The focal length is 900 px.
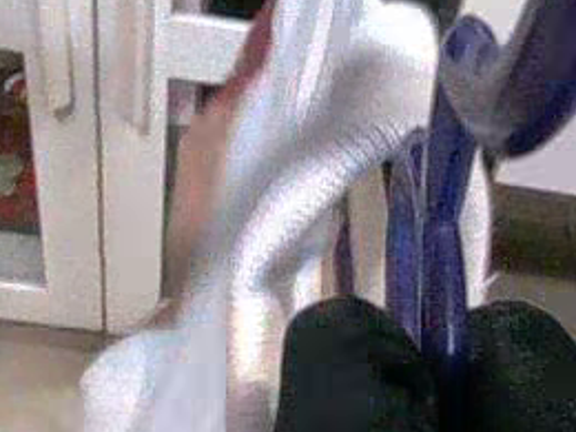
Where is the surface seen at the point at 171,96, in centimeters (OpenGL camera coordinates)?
(-9.7, 10.0, -78.5)

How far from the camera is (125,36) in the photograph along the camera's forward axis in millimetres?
745

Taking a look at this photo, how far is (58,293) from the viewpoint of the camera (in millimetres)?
966

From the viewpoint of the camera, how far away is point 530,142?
65 millimetres

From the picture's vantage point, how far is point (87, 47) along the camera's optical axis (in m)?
0.747

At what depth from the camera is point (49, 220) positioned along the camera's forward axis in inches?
35.38

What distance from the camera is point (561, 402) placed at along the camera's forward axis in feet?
0.230

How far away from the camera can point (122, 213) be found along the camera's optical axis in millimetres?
889

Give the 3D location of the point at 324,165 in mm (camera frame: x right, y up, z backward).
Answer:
(6, 7, -135)

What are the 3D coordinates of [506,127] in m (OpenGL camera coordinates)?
(0.016, 0.006, -0.065)

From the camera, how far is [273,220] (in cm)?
13.4

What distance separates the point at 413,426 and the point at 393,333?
1.3 cm

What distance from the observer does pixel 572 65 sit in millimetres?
59

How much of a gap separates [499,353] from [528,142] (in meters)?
0.022
